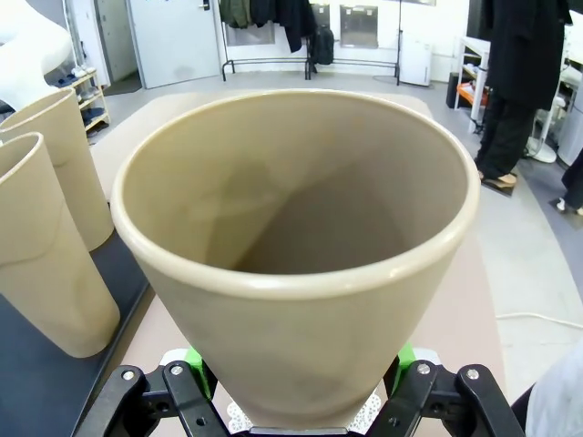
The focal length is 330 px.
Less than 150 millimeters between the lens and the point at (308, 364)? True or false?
true
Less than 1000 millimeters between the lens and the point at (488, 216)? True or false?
false
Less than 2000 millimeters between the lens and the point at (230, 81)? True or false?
false
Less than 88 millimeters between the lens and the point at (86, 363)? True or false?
false
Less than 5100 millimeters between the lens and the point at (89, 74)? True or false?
true
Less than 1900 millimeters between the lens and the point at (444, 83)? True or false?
false
